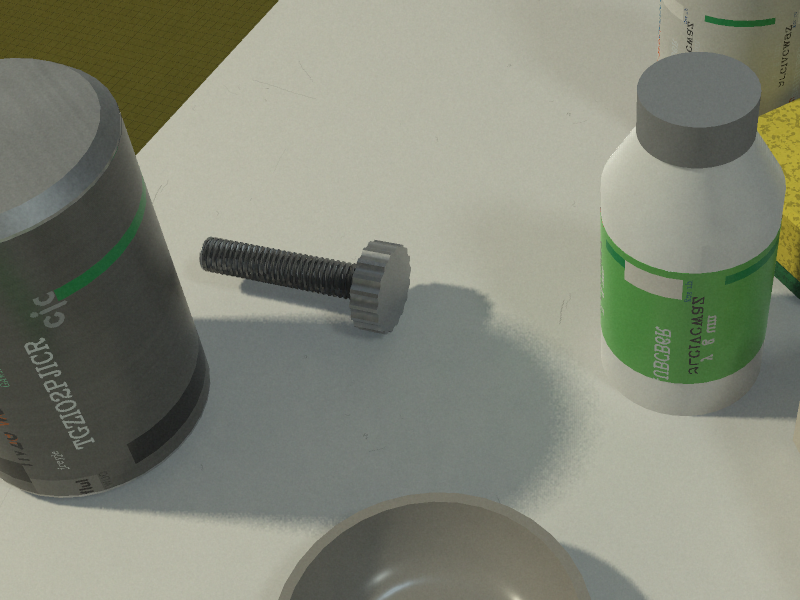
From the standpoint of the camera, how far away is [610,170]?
1.105 feet

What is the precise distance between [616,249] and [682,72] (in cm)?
5.0

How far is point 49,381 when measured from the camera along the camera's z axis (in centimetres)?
33.5

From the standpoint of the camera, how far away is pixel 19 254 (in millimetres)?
304

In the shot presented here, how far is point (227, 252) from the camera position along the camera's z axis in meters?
0.414

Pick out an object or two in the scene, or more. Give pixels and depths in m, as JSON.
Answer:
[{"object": "bottle", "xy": [689, 238], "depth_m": 0.321}]

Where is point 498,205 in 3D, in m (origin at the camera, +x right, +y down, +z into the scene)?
(0.034, -0.033, 0.442)

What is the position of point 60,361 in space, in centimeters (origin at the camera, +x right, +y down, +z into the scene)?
(-8.9, 1.6, 33.1)

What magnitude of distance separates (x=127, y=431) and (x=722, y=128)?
18.2cm

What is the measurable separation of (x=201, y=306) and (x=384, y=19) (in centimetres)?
16.7

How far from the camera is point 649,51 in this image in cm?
49.1

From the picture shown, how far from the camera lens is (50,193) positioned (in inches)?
11.95

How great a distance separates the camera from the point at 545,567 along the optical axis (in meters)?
0.327

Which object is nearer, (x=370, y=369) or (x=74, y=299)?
(x=74, y=299)

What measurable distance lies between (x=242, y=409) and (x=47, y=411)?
0.068 metres

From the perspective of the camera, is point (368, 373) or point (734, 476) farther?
point (368, 373)

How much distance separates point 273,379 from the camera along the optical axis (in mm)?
400
